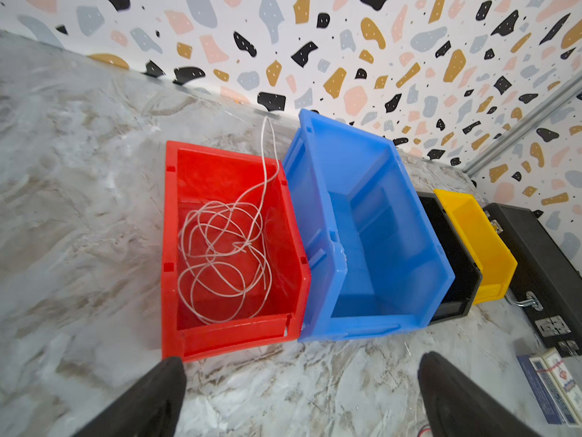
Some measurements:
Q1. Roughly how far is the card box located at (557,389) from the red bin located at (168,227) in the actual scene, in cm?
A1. Close to 56.8 centimeters.

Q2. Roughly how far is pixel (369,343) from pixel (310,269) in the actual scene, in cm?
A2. Close to 14.6 centimeters.

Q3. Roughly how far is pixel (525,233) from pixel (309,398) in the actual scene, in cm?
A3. Close to 56.8 centimeters.

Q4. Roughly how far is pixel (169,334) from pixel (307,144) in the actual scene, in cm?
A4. Close to 21.2 centimeters.

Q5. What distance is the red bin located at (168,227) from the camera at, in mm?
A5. It's 198 millimeters away.

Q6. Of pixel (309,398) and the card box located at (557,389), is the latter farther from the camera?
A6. yes

